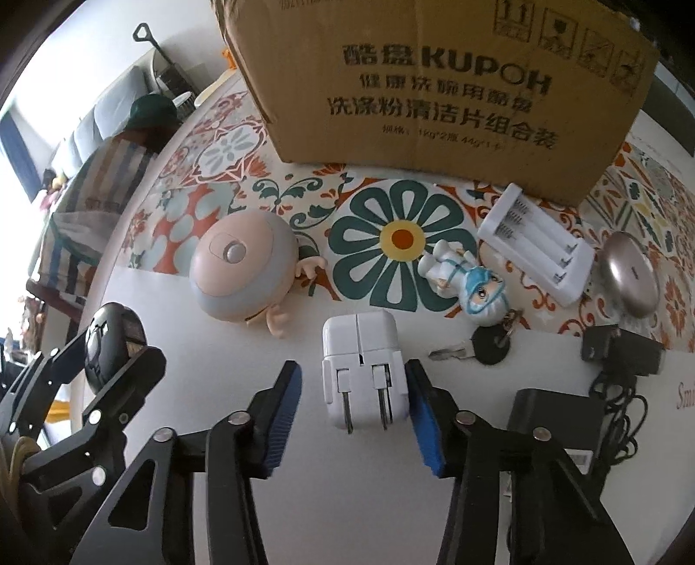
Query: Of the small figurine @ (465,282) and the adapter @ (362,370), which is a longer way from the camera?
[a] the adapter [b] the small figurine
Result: [b] the small figurine
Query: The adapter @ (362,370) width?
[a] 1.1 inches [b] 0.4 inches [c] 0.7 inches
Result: [a] 1.1 inches
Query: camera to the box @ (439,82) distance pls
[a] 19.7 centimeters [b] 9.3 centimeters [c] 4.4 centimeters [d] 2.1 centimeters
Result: [b] 9.3 centimeters
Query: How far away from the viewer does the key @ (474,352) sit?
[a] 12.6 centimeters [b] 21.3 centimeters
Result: [a] 12.6 centimeters
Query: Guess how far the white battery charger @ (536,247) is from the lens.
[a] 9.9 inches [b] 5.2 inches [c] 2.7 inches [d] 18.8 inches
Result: [b] 5.2 inches
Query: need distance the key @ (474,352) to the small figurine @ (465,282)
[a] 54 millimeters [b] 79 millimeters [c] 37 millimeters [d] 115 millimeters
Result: [c] 37 millimeters
